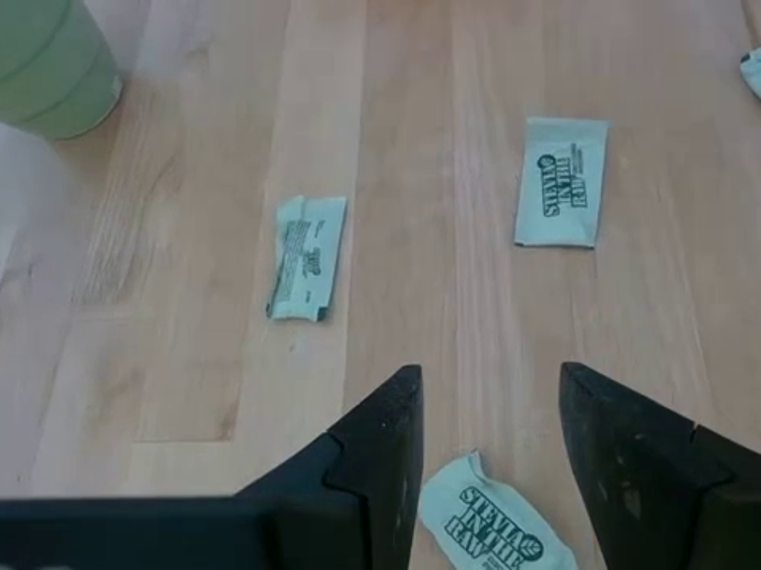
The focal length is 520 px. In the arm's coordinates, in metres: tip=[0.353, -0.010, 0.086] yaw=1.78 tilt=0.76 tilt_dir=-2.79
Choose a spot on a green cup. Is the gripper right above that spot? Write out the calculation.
Green cup: at (21, 64)
Going straight down, the gripper lands at: (501, 434)
Gap right in the image ≈ -0.211 m
Gap up in the image ≈ 0.162 m
Image right, in the arm's axes = (cos(yaw), sin(yaw)) = (cos(1.78), sin(1.78)) = (-0.208, 0.978)
Image up, in the arm's axes = (-sin(yaw), cos(yaw)) = (-0.978, -0.208)
Move = gap right × image right + gap up × image up = -0.211 × (-0.208, 0.978) + 0.162 × (-0.978, -0.208) = (-0.115, -0.240) m
Target = tip + move = (0.353, -0.010) + (-0.115, -0.240) = (0.238, -0.250) m
Length of the move = √((-0.115)² + (-0.240)²) = 0.266 m
Lined up (within 0.02 m)? 0.266 ≥ 0.02, so no
